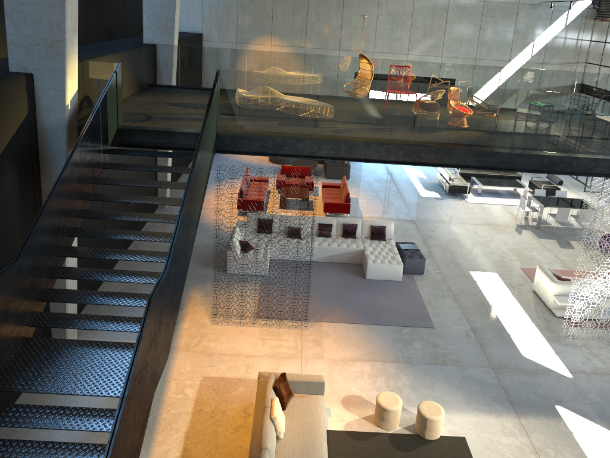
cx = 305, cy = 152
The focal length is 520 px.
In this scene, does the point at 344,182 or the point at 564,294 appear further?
the point at 344,182

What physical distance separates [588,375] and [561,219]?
7.07 metres

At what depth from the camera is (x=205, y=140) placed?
8.14m

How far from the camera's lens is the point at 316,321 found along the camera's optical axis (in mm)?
10562

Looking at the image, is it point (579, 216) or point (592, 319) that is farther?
point (579, 216)

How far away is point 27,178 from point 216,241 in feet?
21.4

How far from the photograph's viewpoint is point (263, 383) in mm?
7847

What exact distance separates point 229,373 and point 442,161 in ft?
17.2

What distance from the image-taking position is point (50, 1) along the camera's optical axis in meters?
7.61

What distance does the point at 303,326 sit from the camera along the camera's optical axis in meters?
10.4

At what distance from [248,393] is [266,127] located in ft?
29.9

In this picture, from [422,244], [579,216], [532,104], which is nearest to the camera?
[532,104]

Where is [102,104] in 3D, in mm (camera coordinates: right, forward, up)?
(-3250, 8400, 769)

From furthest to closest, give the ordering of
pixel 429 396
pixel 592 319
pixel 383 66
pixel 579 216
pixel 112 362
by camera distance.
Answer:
pixel 383 66 → pixel 579 216 → pixel 592 319 → pixel 429 396 → pixel 112 362

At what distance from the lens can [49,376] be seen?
19.2ft

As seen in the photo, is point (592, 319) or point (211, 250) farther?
point (211, 250)

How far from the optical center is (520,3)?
20923 mm

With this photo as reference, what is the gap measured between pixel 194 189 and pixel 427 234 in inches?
374

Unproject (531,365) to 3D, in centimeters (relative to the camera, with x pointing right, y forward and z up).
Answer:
(418, 965, -393)

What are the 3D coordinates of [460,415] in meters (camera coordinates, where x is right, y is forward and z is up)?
(2.47, 8.31, -4.18)

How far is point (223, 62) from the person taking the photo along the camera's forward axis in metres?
30.1

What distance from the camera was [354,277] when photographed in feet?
40.8

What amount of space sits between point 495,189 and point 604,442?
12.4 meters
